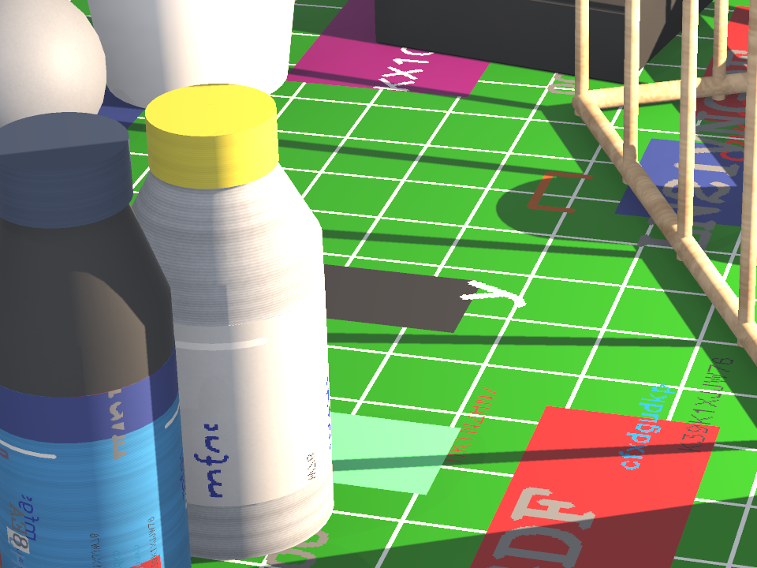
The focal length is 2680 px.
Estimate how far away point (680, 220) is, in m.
0.765
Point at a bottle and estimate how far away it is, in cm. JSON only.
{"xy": [240, 320], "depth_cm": 61.0}
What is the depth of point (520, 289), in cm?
75.8
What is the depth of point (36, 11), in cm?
81.5
